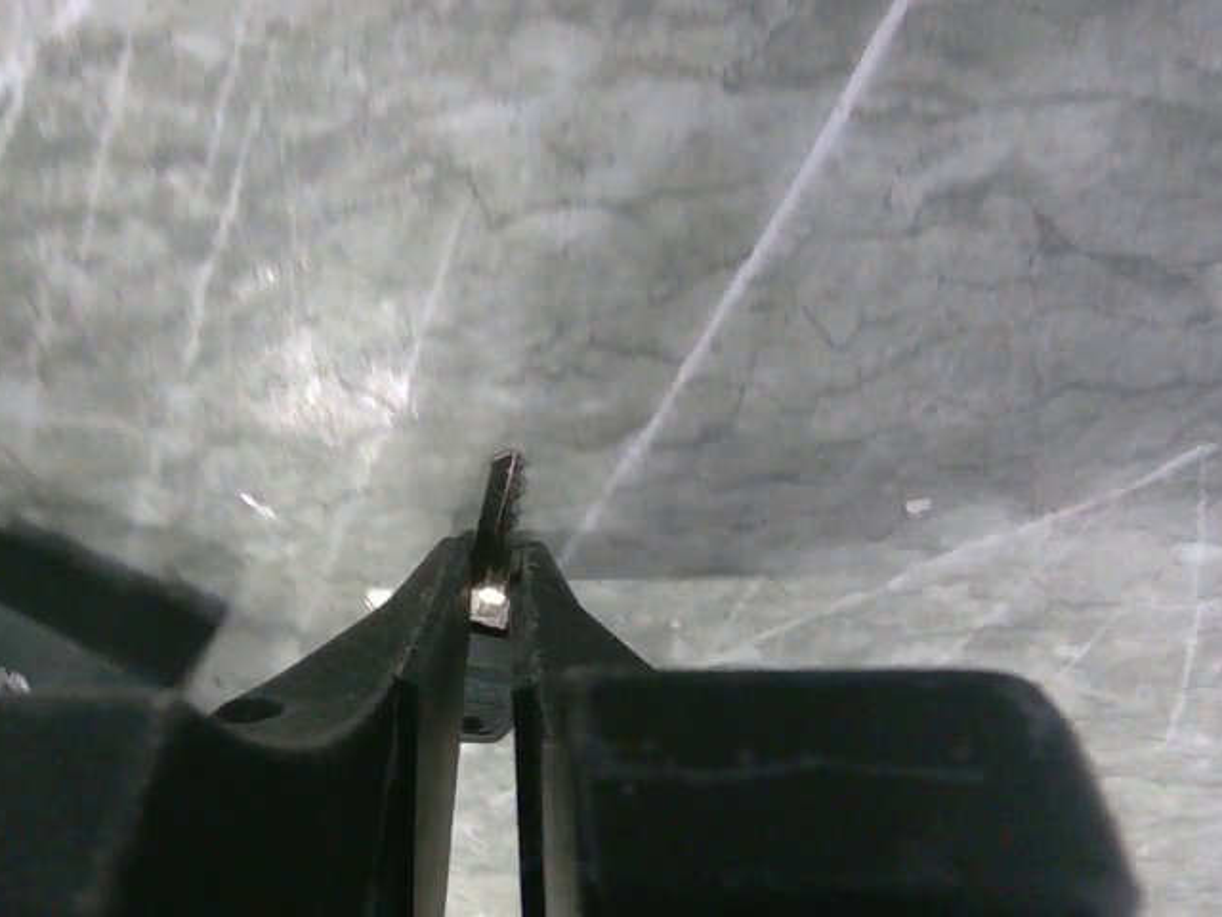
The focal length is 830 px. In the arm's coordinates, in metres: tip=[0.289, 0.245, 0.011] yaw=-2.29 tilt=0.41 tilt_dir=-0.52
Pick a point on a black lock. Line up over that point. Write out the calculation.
Black lock: at (29, 616)
Going straight down, the gripper lands at: (494, 549)
Offset right in the image ≈ -0.075 m
Offset up in the image ≈ -0.002 m
Image right, in the arm's axes = (cos(yaw), sin(yaw)) = (cos(-2.29), sin(-2.29)) = (-0.659, -0.752)
Image up, in the arm's axes = (-sin(yaw), cos(yaw)) = (0.752, -0.659)
Move = offset right × image right + offset up × image up = -0.075 × (-0.659, -0.752) + (-0.002) × (0.752, -0.659) = (0.048, 0.058) m
Target = tip + move = (0.289, 0.245) + (0.048, 0.058) = (0.337, 0.303) m
Distance to move = √(0.048² + 0.058²) = 0.075 m
Lined up already (within 0.02 m)? 0.075 ≥ 0.02, so no
